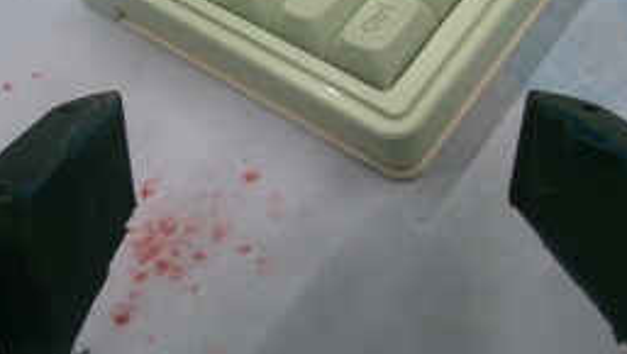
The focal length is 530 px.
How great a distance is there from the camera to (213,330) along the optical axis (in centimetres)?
13.0

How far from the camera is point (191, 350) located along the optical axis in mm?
130

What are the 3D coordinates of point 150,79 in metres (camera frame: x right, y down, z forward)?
(-0.054, -0.032, 0.173)

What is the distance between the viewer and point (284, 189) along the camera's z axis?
5.62 inches

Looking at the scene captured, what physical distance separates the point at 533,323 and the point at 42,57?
0.600 feet

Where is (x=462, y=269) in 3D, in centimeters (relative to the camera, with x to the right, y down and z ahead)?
(3.4, 2.1, 12.2)

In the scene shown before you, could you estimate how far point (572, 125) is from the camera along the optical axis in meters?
0.087

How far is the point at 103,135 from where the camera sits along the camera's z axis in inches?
3.58

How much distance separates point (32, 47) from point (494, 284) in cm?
18.1

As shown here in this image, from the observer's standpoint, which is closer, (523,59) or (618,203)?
(618,203)

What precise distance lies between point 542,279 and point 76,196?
9.6cm

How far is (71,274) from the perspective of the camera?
0.079 meters

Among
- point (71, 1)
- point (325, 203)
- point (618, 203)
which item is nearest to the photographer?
point (618, 203)

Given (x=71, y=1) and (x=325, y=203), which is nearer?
(x=325, y=203)

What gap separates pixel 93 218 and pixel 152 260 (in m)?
0.058

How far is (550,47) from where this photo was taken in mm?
140

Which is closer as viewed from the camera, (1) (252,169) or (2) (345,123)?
(2) (345,123)

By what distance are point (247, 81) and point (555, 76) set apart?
0.082m

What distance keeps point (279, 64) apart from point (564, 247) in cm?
7.7

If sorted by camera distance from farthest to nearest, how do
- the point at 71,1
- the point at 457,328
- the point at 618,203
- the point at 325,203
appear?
1. the point at 71,1
2. the point at 325,203
3. the point at 457,328
4. the point at 618,203

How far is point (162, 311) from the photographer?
13.6cm

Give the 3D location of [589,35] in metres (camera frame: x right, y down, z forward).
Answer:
(0.072, -0.037, 0.139)

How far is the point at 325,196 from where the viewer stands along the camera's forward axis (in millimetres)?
139
